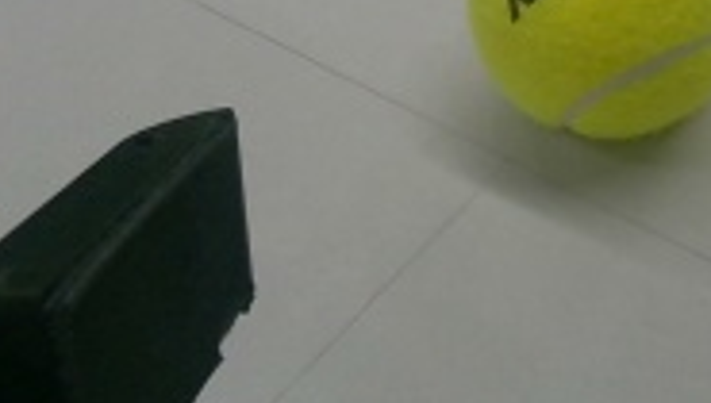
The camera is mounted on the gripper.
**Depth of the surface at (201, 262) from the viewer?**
About 3.5 in

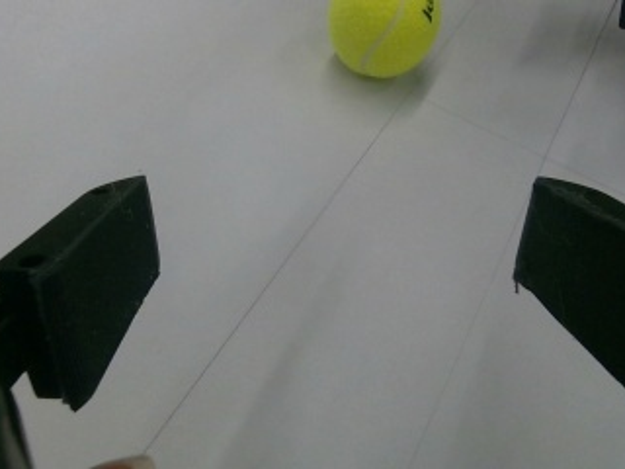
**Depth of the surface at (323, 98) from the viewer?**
About 10.5 in

